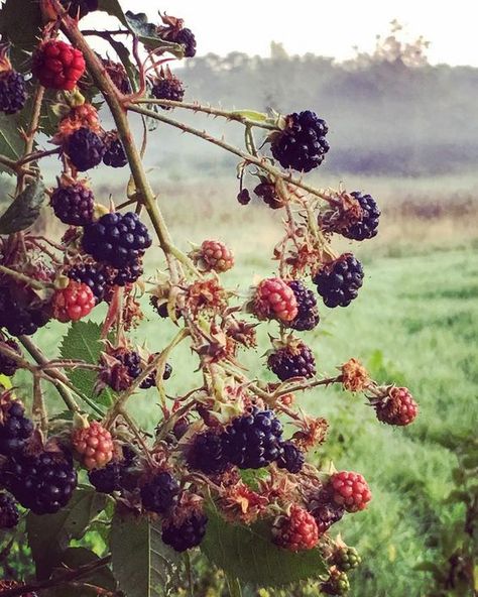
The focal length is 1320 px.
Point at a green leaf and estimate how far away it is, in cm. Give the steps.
Location: (256, 555)
Edge pixels: (205, 536), (326, 573)
Apparent size = √((326 - 205)² + (573 - 536)²) = 127 px
Physical size ≈ 3.9 cm
Distance from the camera = focal length · physical size / apparent size = 1320 · 3.9 / 127 = 40.5 cm
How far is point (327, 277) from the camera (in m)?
0.401
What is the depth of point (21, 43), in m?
0.408
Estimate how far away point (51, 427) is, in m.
0.364
